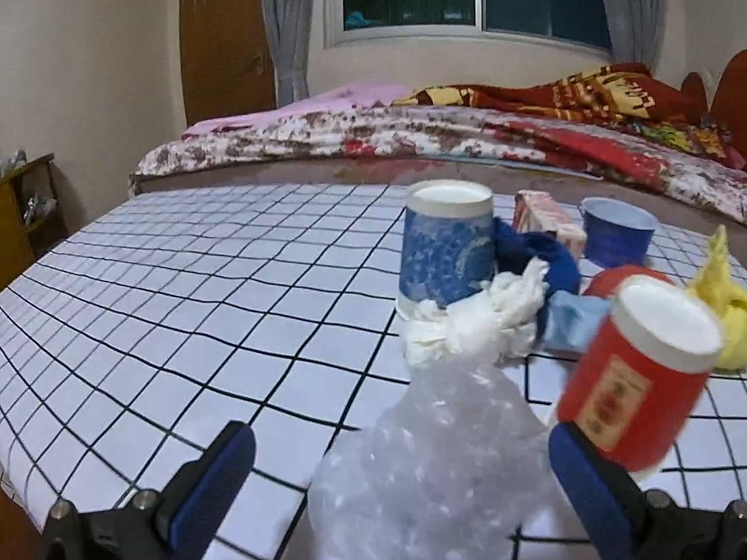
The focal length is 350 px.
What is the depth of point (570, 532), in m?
0.117
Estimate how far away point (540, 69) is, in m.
1.427
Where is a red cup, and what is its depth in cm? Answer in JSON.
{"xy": [634, 390], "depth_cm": 10.6}
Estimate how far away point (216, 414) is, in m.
0.172
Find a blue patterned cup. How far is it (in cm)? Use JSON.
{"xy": [448, 234], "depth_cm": 20.1}
